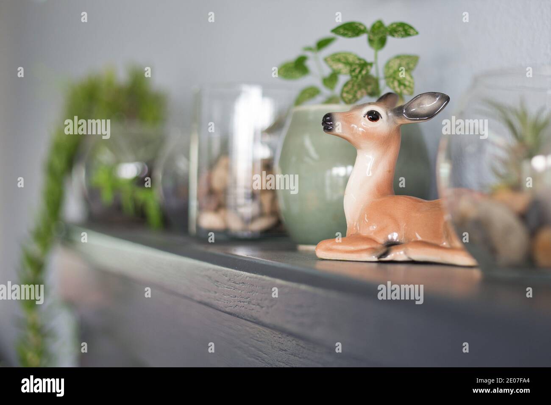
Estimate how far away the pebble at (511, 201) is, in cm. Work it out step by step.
Edges: (496, 190), (526, 209)
Physical size ≈ 2.5 cm
Size in pixels = √((526 - 496)² + (209 - 190)²) = 36 px
Focal length ≈ 520 px
Depth = focal length · physical size / size in pixels = 520 · 2.5 / 36 = 36.1 cm
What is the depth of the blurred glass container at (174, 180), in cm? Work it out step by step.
Edges: (173, 128), (171, 231)
Physical size ≈ 20.3 cm
Size in pixels = √((173 - 171)² + (231 - 128)²) = 103 px
Depth = focal length · physical size / size in pixels = 520 · 20.3 / 103 = 102.5 cm
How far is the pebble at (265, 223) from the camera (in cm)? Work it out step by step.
Edges: (248, 228), (278, 218)
Physical size ≈ 4.6 cm
Size in pixels = √((278 - 248)² + (228 - 218)²) = 32 px
Depth = focal length · physical size / size in pixels = 520 · 4.6 / 32 = 74.8 cm
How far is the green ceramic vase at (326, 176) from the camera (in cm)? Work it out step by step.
Edges: (276, 176), (432, 176)
Physical size ≈ 18.4 cm
Size in pixels = 432 - 276 = 156 px
Depth = focal length · physical size / size in pixels = 520 · 18.4 / 156 = 61.3 cm
